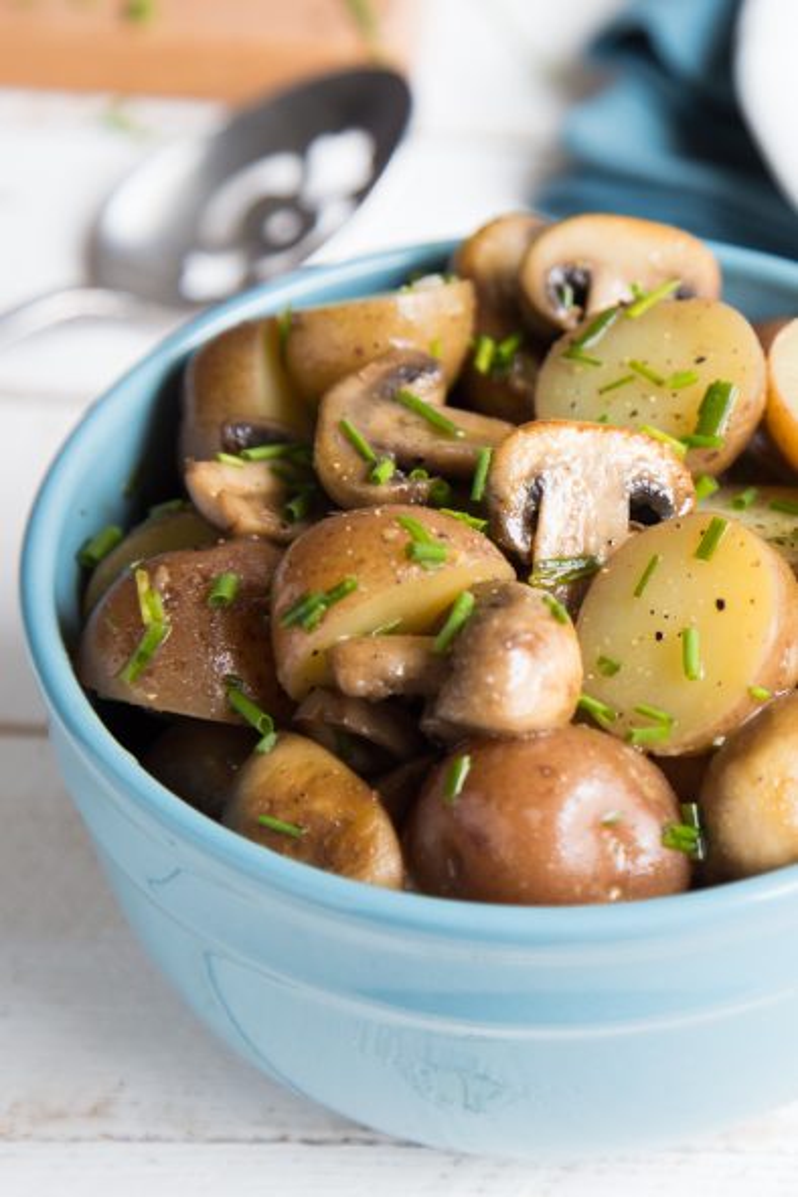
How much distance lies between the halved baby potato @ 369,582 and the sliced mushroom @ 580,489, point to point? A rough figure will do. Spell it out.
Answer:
two inches
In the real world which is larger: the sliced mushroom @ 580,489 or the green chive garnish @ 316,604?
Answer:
the sliced mushroom
